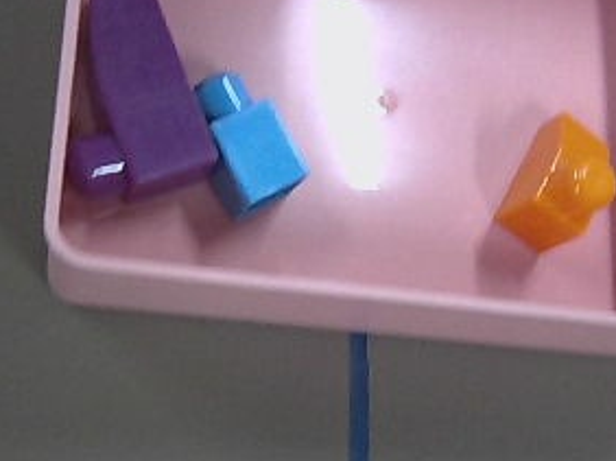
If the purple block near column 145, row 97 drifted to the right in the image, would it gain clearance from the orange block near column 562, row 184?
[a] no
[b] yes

a

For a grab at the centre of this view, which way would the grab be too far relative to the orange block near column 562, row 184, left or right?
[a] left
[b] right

a

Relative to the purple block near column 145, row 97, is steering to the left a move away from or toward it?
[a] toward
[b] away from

a

